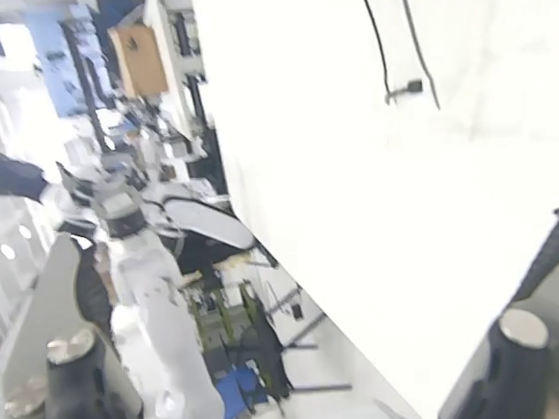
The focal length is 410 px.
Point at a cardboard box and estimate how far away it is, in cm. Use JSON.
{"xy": [141, 68], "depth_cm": 170.1}
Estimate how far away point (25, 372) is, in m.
0.08
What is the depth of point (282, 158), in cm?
48.7
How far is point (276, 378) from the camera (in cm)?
243.0
